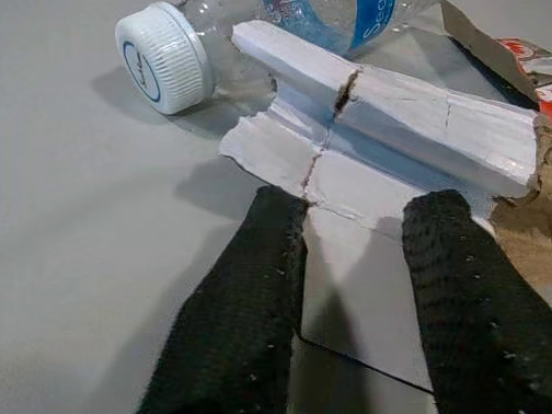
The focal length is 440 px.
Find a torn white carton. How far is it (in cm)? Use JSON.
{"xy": [341, 141], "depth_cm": 13.5}
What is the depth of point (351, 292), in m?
0.103
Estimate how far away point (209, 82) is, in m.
0.130
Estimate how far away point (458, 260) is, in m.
0.081
